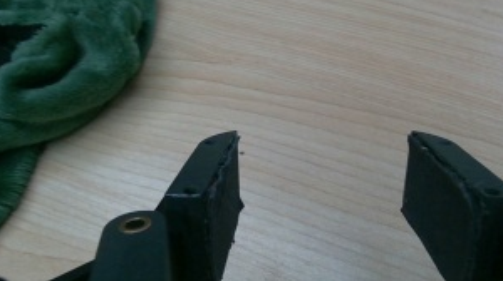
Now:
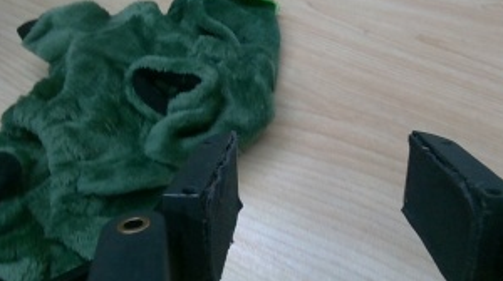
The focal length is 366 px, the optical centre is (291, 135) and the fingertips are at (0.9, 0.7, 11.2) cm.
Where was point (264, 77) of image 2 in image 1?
[123, 21]
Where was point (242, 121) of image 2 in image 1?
[99, 67]
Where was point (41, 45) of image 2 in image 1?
out of view
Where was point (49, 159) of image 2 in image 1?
out of view
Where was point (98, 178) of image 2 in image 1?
out of view
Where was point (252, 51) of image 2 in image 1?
out of view
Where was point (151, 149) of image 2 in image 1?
out of view
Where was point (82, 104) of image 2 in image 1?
out of view
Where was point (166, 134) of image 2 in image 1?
[3, 85]
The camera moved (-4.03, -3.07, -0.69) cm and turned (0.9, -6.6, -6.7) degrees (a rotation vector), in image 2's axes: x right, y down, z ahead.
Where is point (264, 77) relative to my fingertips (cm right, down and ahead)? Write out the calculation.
Match in image 1: (123, 21)
Lens distortion: small
Corrected for the turn = (123, 21) rotated by (-0.9, 6.6, 6.7) degrees = (185, 16)
Parallax in x = 185 − 264 = -79 px
Pixels from centre = 185 − 291 = -106 px
Depth = (focal length × move right − pixels from centre × move ahead) ÷ parallax = (366 × (-4.03) − (-106) × (-0.69)) ÷ (-79) = (-1474.98 − 73.14) ÷ (-79) = -1548.12 ÷ (-79) = 19.6 cm
Right of the camera = (x − centre x) × depth ÷ focal length = (264 − 291) × 19.6 ÷ 366 = -1.4 cm
Down from the camera = (y − centre y) × depth ÷ focal length = (77 − 135) × 19.6 ÷ 366 = -3.1 cm
From the fingertips = (right, down, depth) − fingertips = (-1.4, -3.1, 19.6) − (0.9, 0.7, 11.2) = (-2.3, -3.8, 8.4) cm
If I closed now, would that point be between the fingertips? no
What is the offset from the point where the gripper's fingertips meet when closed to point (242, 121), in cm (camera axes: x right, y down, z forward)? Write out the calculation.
Match in image 1: (99, 67)
Lens distortion: small
Corrected for the turn = (99, 67) rotated by (-0.9, 6.6, 6.7) degrees = (159, 58)
Parallax in x = 159 − 242 = -83 px
Pixels from centre = 159 − 291 = -132 px
Depth = (focal length × move right − pixels from centre × move ahead) ÷ parallax = (366 × (-4.03) − (-132) × (-0.69)) ÷ (-83) = (-1474.98 − 91.08) ÷ (-83) = -1566.06 ÷ (-83) = 18.9 cm
Right of the camera = (x − centre x) × depth ÷ focal length = (242 − 291) × 18.9 ÷ 366 = -2.5 cm
Down from the camera = (y − centre y) × depth ÷ focal length = (121 − 135) × 18.9 ÷ 366 = -0.7 cm
From the fingertips = (right, down, depth) − fingertips = (-2.5, -0.7, 18.9) − (0.9, 0.7, 11.2) = (-3.4, -1.4, 7.7) cm
If I closed now, would that point be between the fingertips? no
